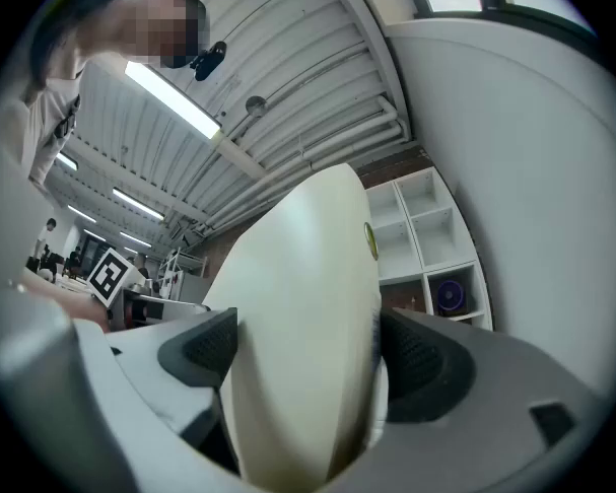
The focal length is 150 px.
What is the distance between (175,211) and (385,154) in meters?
4.799

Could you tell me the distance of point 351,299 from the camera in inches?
2.60

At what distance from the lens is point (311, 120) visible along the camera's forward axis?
1467mm

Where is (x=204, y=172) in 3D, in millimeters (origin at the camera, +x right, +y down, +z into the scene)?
(-1796, -1258, 2185)

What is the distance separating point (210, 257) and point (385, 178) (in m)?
3.693

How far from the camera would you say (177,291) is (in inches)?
82.80

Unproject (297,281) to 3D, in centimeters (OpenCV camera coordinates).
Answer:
(-0.5, 1.9, 8.2)

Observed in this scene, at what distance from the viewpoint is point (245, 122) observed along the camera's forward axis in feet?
4.739

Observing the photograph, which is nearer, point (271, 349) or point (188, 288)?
point (271, 349)

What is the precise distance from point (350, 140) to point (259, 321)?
1776 millimetres

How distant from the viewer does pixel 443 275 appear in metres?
0.719

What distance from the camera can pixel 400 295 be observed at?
0.995 m

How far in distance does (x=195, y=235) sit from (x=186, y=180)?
1814 millimetres

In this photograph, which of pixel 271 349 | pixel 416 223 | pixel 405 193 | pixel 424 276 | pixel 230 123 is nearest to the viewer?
pixel 271 349

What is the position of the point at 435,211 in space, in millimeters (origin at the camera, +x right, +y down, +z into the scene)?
(759, -200, 742)

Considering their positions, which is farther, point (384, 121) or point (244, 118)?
point (244, 118)

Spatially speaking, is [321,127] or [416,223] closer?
[416,223]

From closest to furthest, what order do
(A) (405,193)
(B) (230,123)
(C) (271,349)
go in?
(C) (271,349) → (A) (405,193) → (B) (230,123)

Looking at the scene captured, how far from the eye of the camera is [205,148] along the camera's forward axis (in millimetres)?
1749

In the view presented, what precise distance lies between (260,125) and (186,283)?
2758 millimetres

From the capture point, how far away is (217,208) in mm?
3103

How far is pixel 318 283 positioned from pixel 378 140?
1.714 meters

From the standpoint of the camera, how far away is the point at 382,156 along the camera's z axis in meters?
1.459
